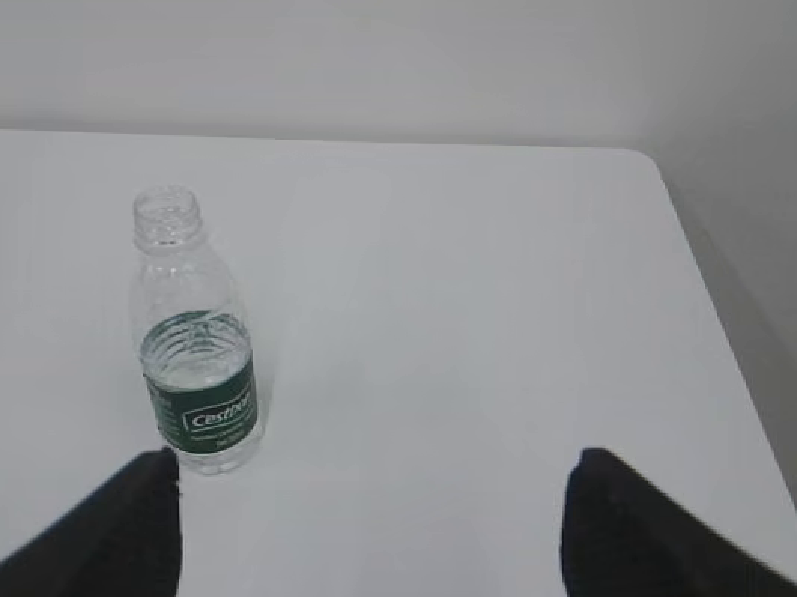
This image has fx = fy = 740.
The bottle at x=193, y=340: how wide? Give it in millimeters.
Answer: 56mm
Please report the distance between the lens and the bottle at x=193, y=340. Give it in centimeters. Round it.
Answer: 37cm
